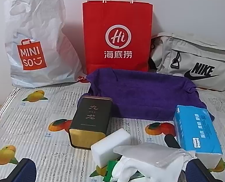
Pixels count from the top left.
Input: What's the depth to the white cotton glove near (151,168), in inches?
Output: 10.0 in
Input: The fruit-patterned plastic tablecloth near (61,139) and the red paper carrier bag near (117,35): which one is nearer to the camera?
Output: The fruit-patterned plastic tablecloth
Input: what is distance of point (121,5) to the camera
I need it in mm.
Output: 526 mm
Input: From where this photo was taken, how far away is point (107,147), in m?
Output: 0.323 m
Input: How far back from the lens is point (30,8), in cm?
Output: 42.3 cm
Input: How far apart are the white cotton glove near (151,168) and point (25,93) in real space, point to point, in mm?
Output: 483 mm
